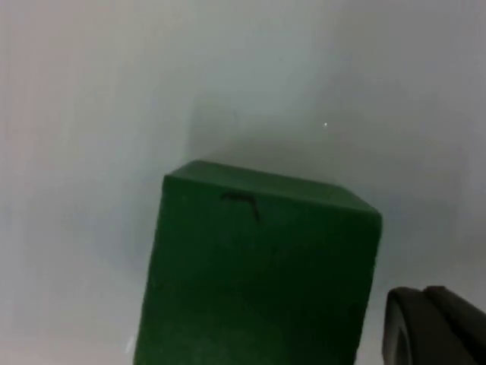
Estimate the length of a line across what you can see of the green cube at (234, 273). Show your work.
Physical size: about 4.9 cm
Edges: (150, 259), (368, 296)
Size in the image = sqrt((368 - 150)^2 + (296 - 259)^2) = 221 px
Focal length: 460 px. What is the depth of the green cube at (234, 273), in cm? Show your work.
Distance = focal length * physical size / size in the image = 460 * 4.9 / 221 = 10.2 cm
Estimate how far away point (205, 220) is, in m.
0.102
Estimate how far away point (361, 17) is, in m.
0.146
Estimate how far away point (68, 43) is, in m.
0.152
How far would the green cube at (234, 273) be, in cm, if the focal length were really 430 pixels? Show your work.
Distance = focal length * physical size / size in the image = 430 * 4.9 / 221 = 9.5 cm
